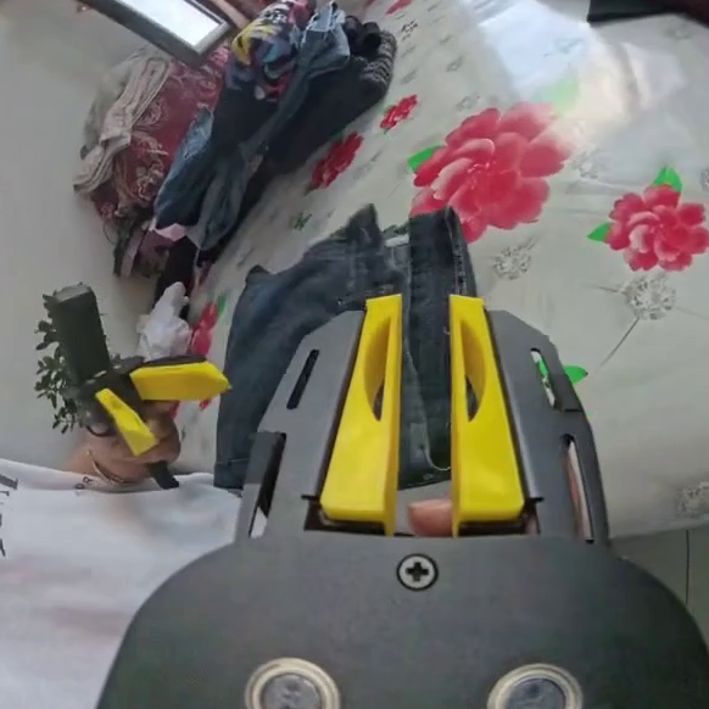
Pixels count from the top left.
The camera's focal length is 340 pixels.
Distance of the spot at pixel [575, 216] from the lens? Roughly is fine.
The depth is 26 cm.

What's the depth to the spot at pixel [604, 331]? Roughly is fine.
I'd estimate 22 cm.

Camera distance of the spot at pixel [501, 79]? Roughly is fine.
Around 37 cm.

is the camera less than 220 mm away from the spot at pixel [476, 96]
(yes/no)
No.

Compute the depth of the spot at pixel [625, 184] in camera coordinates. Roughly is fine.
22 cm or so.

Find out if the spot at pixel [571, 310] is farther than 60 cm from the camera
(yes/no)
No.

